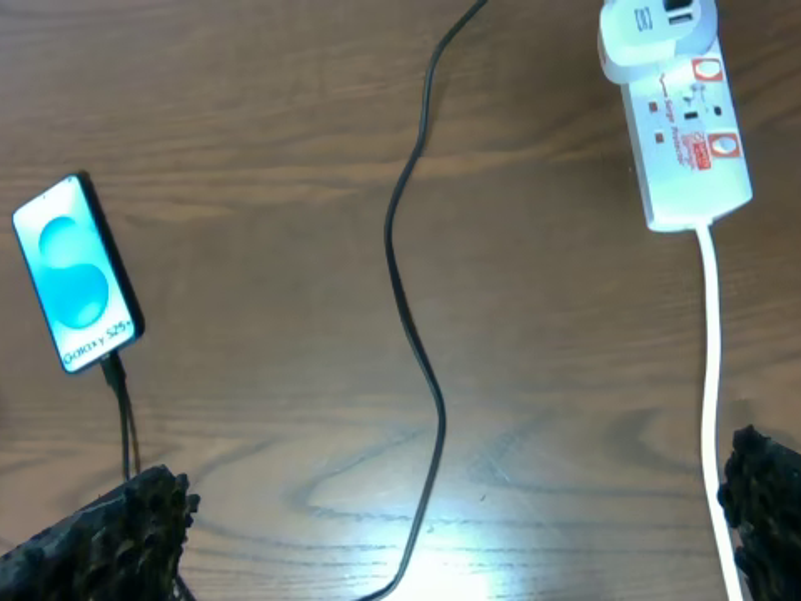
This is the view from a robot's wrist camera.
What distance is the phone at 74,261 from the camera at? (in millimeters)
~443 millimeters
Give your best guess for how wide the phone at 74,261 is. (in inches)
~3.1 inches
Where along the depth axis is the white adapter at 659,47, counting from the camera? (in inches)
~13.1 inches
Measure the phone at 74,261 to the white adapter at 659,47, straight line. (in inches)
~18.4 inches
